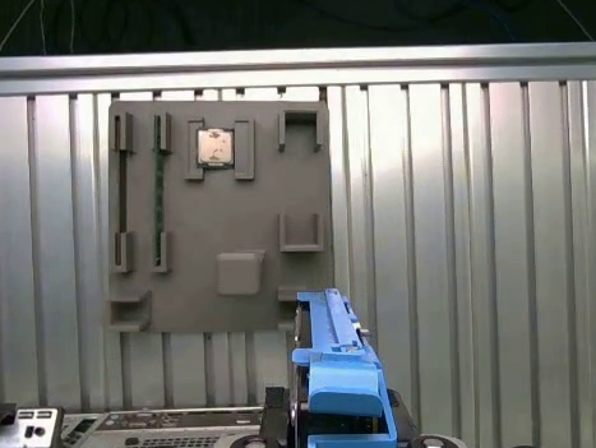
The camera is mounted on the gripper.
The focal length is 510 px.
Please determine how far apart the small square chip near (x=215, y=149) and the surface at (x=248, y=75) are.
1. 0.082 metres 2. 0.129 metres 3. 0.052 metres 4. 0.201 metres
1. 0.082 metres
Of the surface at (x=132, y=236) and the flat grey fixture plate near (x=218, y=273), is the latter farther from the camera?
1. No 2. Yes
1. No
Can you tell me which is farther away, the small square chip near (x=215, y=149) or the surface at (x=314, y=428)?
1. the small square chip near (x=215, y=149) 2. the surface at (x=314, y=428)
1. the small square chip near (x=215, y=149)
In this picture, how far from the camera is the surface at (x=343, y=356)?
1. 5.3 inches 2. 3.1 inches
1. 5.3 inches
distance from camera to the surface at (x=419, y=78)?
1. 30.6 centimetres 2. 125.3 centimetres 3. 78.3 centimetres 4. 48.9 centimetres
4. 48.9 centimetres
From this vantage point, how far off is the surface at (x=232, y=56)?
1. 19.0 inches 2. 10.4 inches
1. 19.0 inches
